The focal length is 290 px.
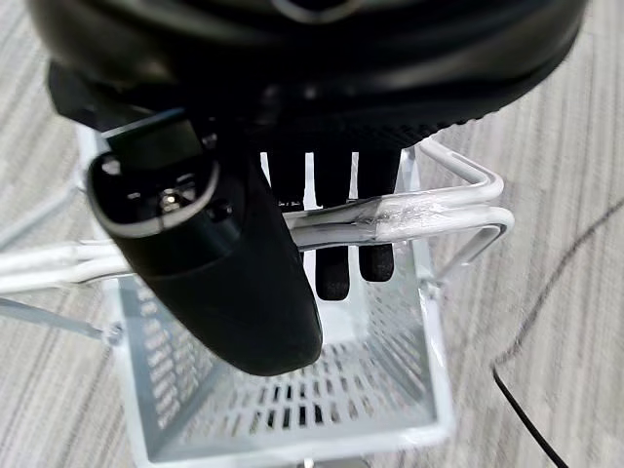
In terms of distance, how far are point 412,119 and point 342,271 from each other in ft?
0.22

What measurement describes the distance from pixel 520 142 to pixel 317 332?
2.453ft

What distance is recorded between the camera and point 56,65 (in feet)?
0.17

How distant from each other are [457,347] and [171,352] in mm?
493

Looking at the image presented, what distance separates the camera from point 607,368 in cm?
52.3

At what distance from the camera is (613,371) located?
52.1 cm

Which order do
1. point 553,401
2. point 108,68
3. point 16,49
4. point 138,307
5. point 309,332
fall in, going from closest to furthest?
point 108,68 < point 309,332 < point 138,307 < point 553,401 < point 16,49

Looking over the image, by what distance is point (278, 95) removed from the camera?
0.05 meters

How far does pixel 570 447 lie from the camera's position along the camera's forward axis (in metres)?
0.49

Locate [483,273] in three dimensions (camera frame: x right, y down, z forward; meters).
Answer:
(0.334, 0.057, 0.573)

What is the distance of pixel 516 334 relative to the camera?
546mm

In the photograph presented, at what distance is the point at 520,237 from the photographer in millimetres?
586

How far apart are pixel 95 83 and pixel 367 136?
5.3 centimetres

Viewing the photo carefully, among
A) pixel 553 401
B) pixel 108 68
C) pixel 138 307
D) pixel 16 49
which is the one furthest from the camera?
pixel 16 49

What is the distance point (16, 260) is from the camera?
155 mm

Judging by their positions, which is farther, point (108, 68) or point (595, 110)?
point (595, 110)

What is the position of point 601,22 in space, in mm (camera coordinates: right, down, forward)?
(725, -553, 710)

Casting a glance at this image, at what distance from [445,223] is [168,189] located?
112 mm

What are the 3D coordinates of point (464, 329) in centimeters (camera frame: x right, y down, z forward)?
(28.8, 16.0, 55.4)

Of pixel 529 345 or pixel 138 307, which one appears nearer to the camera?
pixel 138 307

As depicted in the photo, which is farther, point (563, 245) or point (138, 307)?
point (563, 245)

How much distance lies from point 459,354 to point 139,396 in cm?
52.0

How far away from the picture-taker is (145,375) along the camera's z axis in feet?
0.79
